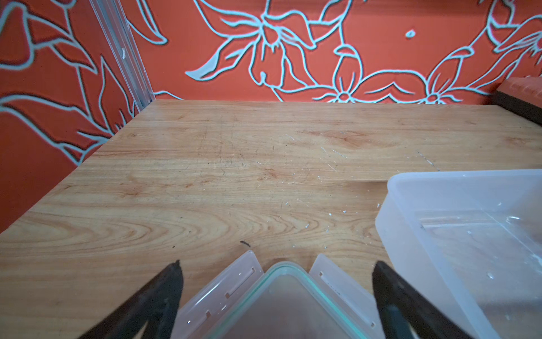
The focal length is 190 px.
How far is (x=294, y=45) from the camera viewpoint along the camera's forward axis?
427 mm

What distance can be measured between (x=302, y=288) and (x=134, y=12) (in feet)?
1.797

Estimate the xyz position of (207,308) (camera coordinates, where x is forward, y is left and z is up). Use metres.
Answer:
(0.153, 0.053, -0.109)

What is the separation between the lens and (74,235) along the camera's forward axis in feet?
0.671

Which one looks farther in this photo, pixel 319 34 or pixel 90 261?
pixel 319 34

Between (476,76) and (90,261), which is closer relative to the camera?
(90,261)

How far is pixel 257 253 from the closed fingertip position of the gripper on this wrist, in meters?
0.104

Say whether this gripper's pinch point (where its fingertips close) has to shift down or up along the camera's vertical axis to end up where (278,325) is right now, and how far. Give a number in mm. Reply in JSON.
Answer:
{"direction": "down", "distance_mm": 69}

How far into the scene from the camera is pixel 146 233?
0.206 metres

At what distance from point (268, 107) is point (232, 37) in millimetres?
159

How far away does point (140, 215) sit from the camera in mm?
223

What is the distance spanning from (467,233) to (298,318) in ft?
0.679

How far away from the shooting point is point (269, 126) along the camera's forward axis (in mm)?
379

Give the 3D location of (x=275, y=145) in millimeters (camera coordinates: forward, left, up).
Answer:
(331, -3, 31)

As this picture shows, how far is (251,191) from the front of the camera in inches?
9.93

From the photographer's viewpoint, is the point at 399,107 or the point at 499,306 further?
the point at 399,107

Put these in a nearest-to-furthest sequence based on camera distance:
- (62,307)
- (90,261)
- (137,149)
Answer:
1. (62,307)
2. (90,261)
3. (137,149)

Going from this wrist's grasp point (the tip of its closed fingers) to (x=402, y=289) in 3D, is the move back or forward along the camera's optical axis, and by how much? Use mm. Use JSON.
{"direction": "back", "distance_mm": 22}

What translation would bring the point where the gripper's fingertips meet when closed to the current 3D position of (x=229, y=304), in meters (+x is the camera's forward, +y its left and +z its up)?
(0.063, 0.037, -0.059)

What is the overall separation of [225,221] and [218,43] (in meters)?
0.381

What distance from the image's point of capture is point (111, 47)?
38.5cm

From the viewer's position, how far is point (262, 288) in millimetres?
167

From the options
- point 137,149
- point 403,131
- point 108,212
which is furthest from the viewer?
point 403,131

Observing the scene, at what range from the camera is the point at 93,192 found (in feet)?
0.814

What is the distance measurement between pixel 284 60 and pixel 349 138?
235 mm

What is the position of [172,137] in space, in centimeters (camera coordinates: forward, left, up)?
(34.6, 18.5, 4.5)

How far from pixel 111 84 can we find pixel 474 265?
627 mm
